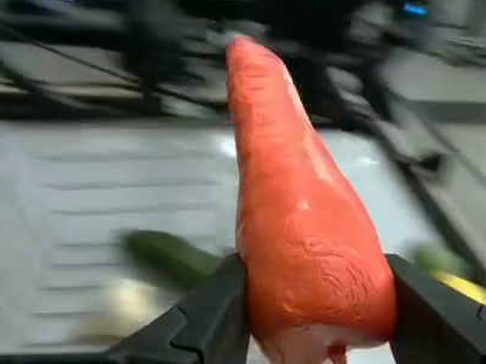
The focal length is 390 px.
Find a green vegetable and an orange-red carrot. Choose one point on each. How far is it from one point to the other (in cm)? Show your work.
Green vegetable: pixel (159, 251), depth: about 35.6 cm
Orange-red carrot: pixel (320, 281), depth: about 8.8 cm
Offset in the image plane: about 11.9 cm
Depth offset = 35.6 - 8.8 = 26.8 cm
Total distance = sqrt(offset in the image plane^2 + depth offset^2) = sqrt(11.9^2 + 26.8^2) = 29.3 cm
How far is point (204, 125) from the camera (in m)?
0.643
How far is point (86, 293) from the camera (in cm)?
35.0
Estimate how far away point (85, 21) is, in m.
0.855
